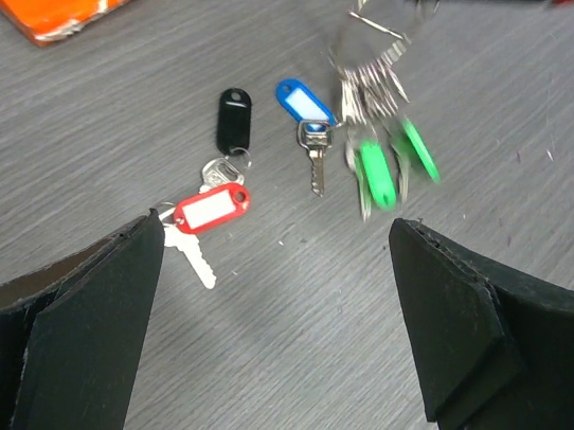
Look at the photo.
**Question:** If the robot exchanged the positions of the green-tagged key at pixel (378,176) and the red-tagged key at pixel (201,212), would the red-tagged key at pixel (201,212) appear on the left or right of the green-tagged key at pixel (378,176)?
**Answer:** Right.

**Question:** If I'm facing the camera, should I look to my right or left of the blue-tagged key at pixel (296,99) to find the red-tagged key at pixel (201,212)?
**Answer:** Right.

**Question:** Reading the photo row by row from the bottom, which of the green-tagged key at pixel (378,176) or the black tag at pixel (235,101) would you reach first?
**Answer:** The green-tagged key.

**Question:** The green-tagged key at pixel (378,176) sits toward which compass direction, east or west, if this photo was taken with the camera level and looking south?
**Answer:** West.

